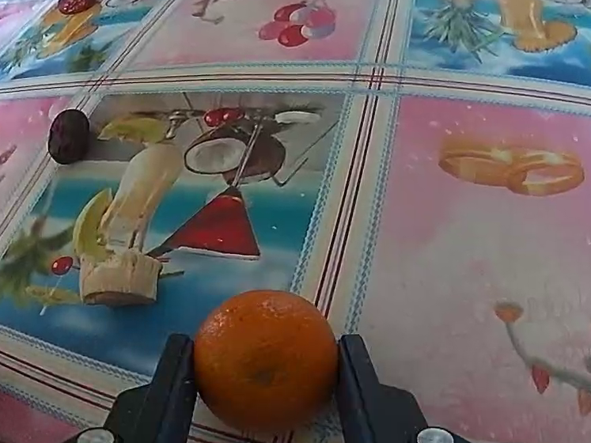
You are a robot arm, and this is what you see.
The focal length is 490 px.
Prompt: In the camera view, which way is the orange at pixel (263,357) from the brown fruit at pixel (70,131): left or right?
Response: right

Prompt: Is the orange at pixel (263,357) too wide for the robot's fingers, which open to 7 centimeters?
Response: nope

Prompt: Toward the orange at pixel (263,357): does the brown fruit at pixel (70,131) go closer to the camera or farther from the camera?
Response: closer

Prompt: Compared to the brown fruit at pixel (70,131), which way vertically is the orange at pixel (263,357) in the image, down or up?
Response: down

